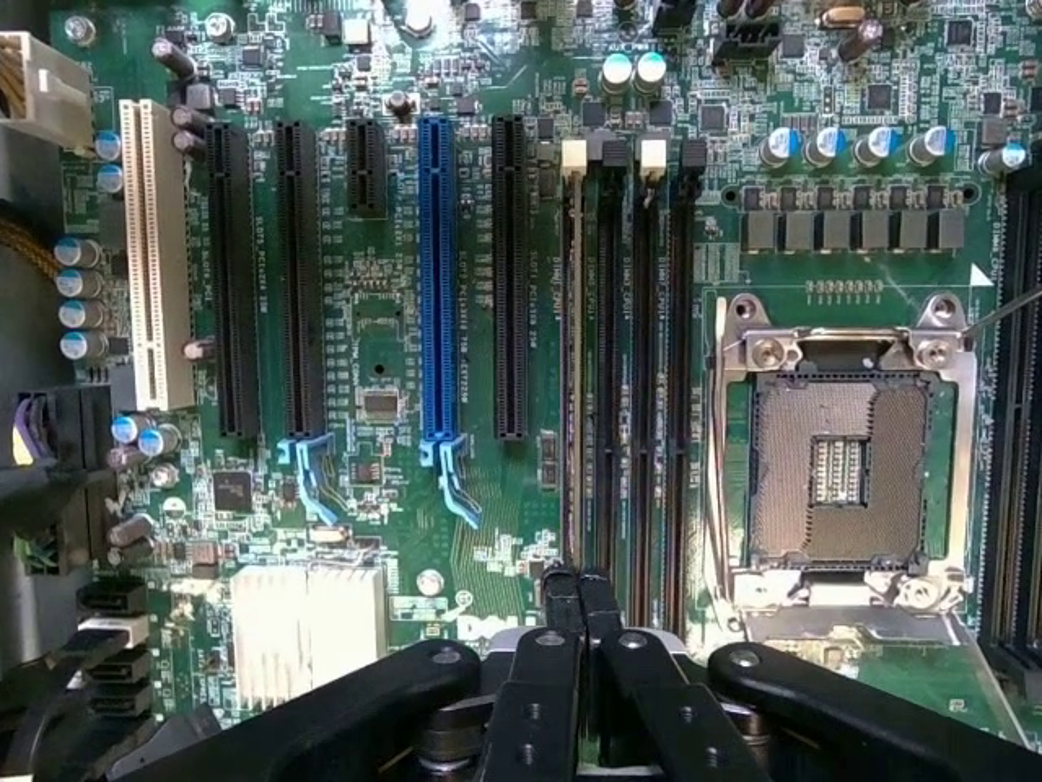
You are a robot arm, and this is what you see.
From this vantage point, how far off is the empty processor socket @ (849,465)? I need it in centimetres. Depth: 18.6 centimetres.
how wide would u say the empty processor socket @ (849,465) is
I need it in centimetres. Looks like 4.9 centimetres.
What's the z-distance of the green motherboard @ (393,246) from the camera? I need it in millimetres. Depth: 188 millimetres.
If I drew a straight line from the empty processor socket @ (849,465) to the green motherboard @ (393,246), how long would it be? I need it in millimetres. Straight line: 148 millimetres.
